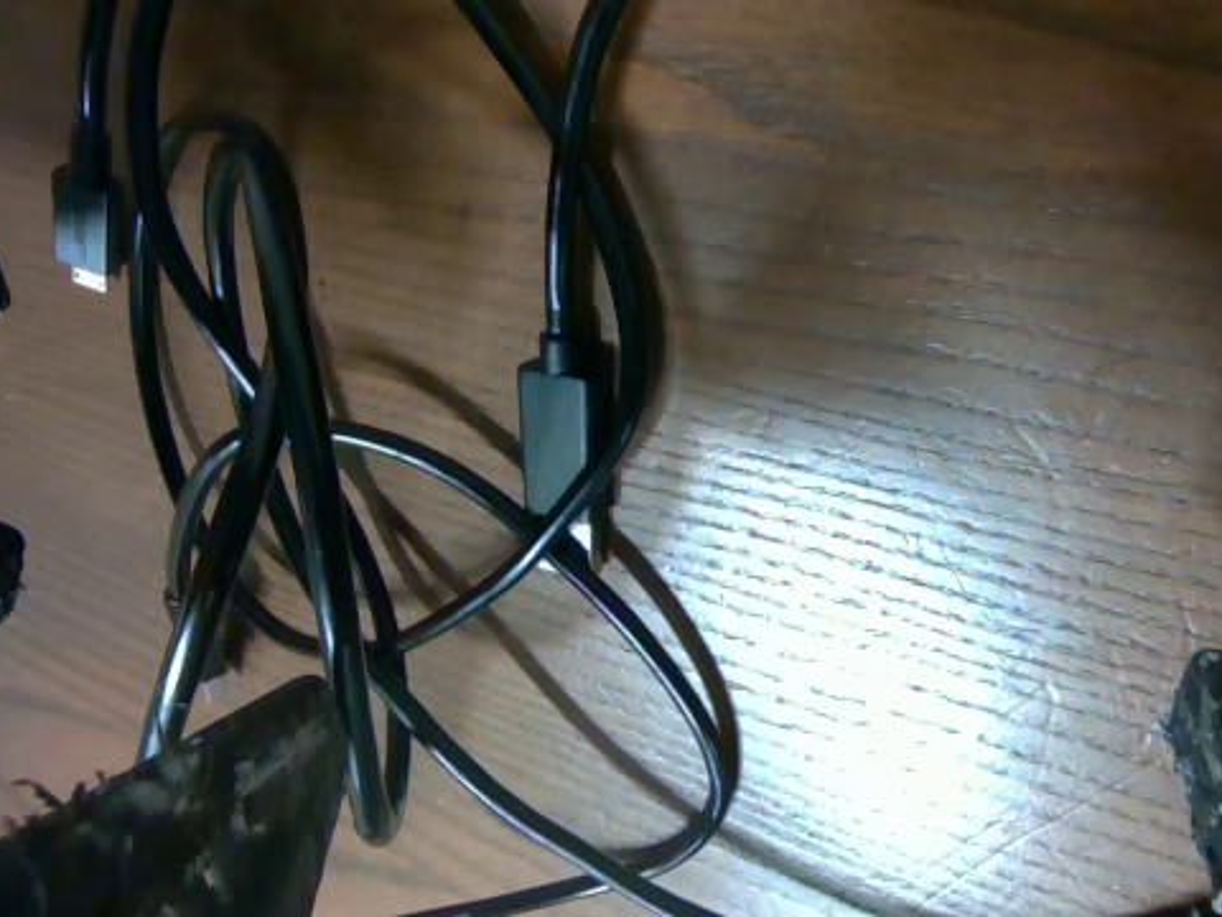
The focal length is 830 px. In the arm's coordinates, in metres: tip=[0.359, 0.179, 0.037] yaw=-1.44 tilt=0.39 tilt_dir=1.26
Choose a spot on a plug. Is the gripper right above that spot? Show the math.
Plug: at (566, 383)
Going straight down, the gripper lands at: (833, 598)
Error right in the picture: about -0.043 m
Error up in the picture: about 0.035 m
Picture right, in the arm's axes = (cos(yaw), sin(yaw)) = (cos(-1.44), sin(-1.44)) = (0.130, -0.991)
Picture up, in the arm's axes = (-sin(yaw), cos(yaw)) = (0.991, 0.130)
Move = error right * picture right + error up * picture up = -0.043 * (0.130, -0.991) + 0.035 * (0.991, 0.130) = (0.029, 0.047) m
New position = tip + move = (0.359, 0.179) + (0.029, 0.047) = (0.388, 0.226) m
Distance to move = sqrt(0.029^2 + 0.047^2) = 0.055 m
Lined up (within 0.02 m)? 0.055 >= 0.02, so no
